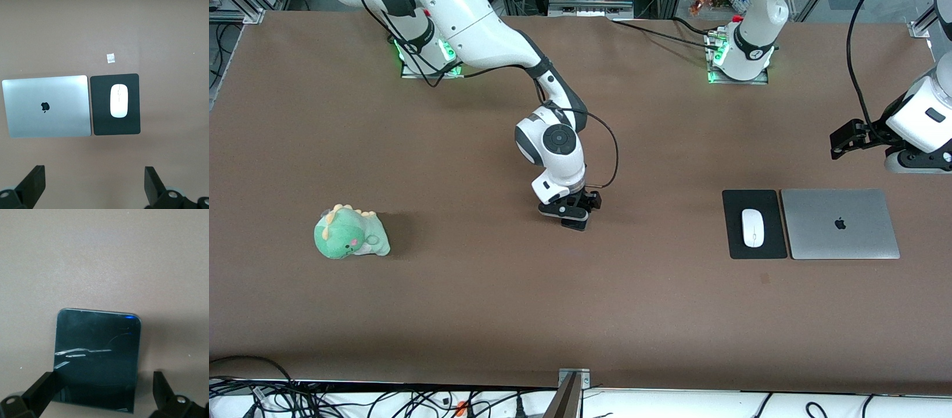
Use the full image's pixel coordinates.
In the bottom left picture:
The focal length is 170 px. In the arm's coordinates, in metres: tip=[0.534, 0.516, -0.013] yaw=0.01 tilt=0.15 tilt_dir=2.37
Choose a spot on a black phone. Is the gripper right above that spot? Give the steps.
Black phone: pixel (98, 353)
Spot straight below the gripper: (105, 375)
Offset right in the picture ~ -0.002 m
Offset up in the picture ~ 0.027 m
Picture right, in the arm's axes = (cos(yaw), sin(yaw)) = (cos(0.01), sin(0.01)) = (1.000, 0.010)
Picture up, in the arm's axes = (-sin(yaw), cos(yaw)) = (-0.010, 1.000)
Move = offset right * picture right + offset up * picture up = -0.002 * (1.000, 0.010) + 0.027 * (-0.010, 1.000) = (-0.002, 0.027) m
Goal = tip + move = (0.534, 0.516) + (-0.002, 0.027) = (0.532, 0.543) m
Length of the move = sqrt((-0.002)**2 + 0.027**2) = 0.027 m
Lined up (within 0.02 m)? 0.027 >= 0.02, so no
